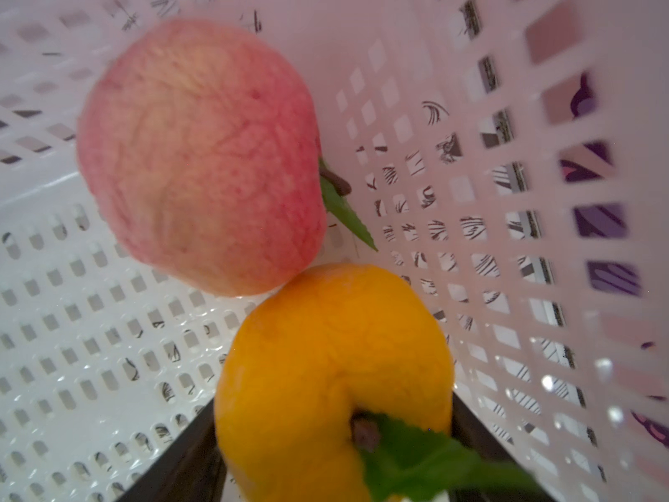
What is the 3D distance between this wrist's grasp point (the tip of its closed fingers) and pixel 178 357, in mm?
80

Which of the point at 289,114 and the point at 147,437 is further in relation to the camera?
the point at 147,437

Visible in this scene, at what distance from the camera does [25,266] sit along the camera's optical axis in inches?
4.68

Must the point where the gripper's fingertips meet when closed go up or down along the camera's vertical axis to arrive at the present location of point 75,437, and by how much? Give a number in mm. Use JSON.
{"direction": "down", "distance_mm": 30}

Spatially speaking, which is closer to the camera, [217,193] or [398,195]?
[217,193]

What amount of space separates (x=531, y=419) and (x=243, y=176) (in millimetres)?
108

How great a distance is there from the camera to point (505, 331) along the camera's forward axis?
0.284 feet

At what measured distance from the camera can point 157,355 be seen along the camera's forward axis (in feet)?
0.424

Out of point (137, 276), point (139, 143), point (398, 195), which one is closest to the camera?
point (139, 143)

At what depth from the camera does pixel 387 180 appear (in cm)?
10.6

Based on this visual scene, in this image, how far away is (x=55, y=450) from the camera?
129mm

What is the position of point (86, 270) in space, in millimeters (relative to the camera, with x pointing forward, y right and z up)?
(122, -107, -8)

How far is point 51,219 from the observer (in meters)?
0.118

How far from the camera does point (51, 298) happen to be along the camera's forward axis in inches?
4.79

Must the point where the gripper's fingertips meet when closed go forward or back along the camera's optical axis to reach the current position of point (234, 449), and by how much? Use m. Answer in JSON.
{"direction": "back", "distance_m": 0.030}

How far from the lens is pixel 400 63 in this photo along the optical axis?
0.078 metres

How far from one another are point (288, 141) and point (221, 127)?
0.050 feet

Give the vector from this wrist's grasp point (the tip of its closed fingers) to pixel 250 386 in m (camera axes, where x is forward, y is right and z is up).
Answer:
(-0.029, -0.020, 0.019)

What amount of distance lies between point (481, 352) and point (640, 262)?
0.197ft

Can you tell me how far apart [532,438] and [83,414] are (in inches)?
7.16

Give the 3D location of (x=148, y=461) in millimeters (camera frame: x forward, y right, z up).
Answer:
(134, -87, -92)

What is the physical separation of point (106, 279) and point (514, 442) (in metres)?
0.174

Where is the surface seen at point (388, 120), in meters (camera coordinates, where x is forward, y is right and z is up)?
(0.092, 0.018, 0.040)

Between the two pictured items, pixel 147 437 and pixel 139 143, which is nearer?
pixel 139 143

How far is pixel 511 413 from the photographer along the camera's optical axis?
9.8 centimetres

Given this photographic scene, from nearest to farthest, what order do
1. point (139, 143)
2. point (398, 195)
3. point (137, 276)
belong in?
point (139, 143) < point (398, 195) < point (137, 276)

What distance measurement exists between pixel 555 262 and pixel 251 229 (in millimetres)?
68
